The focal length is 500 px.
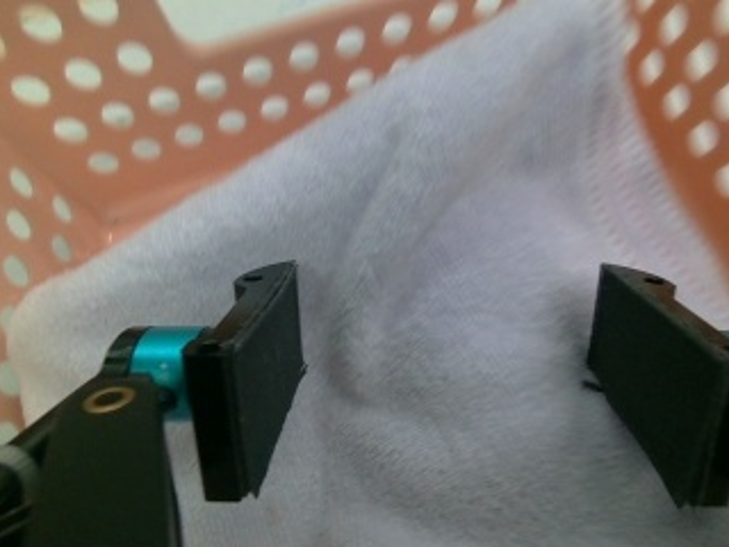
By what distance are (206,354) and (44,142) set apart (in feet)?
0.437

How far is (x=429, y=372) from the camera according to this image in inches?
5.49

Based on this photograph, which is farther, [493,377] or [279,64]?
[279,64]

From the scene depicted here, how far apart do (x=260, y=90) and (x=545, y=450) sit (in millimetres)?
144

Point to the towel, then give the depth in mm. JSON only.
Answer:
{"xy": [452, 283], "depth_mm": 145}

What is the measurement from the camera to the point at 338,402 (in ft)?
0.451

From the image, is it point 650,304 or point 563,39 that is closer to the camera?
point 650,304

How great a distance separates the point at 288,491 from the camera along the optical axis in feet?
0.426

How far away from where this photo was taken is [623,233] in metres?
0.166

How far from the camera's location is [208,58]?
15.8cm

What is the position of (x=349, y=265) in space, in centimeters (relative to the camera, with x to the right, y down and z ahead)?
(-0.4, -0.2, 12.6)

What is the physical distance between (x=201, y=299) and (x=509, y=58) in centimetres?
10.9

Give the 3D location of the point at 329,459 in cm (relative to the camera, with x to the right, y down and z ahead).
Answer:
(-1.0, 5.2, 14.0)

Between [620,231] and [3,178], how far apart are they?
0.198 metres

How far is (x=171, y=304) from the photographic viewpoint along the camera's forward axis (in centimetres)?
11.3

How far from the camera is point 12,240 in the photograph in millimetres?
151

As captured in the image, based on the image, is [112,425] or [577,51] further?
[577,51]

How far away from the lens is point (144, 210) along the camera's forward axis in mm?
194
